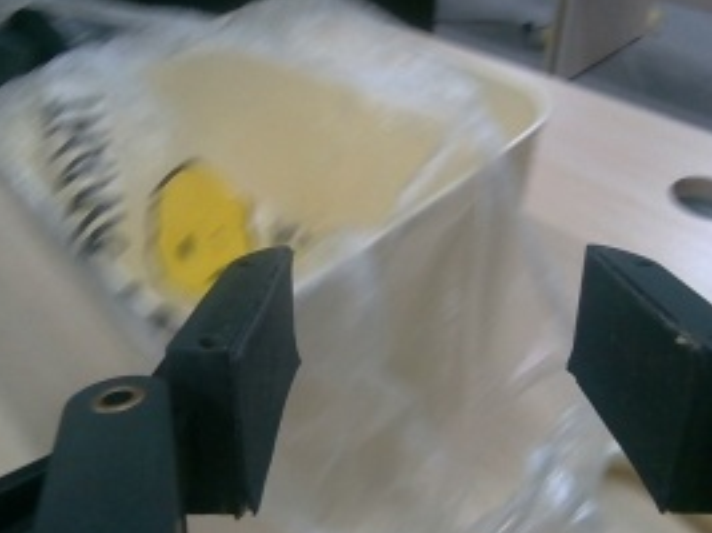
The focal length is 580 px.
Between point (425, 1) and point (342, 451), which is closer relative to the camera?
point (342, 451)

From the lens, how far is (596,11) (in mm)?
1711

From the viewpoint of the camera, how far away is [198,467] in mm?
73

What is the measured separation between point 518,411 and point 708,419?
0.22 metres

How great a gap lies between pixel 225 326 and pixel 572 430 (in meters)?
0.23

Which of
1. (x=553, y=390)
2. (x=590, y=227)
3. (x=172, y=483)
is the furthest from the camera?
(x=590, y=227)

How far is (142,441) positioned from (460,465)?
223 millimetres

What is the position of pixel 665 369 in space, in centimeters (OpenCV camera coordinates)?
(4.0, 1.3, 7.4)

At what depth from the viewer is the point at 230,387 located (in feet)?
0.23

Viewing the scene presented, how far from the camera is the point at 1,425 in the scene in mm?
293

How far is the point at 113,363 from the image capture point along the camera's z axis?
31.5 cm

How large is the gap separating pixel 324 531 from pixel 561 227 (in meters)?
0.23

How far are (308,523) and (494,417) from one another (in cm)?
9.7

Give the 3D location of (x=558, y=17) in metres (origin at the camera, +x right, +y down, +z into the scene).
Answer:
(0.596, -0.734, 1.647)

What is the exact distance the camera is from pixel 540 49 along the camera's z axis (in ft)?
6.35

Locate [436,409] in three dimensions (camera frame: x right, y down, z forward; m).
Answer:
(0.037, 0.065, 0.267)

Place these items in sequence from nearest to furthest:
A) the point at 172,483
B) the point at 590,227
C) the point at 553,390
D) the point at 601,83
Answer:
the point at 172,483
the point at 553,390
the point at 590,227
the point at 601,83

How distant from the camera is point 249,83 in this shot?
10.29 inches

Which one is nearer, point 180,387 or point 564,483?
point 180,387

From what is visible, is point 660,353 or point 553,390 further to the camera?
point 553,390

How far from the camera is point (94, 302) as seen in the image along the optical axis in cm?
34.9

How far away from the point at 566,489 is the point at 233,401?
0.727 ft

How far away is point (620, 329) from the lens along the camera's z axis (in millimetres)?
85
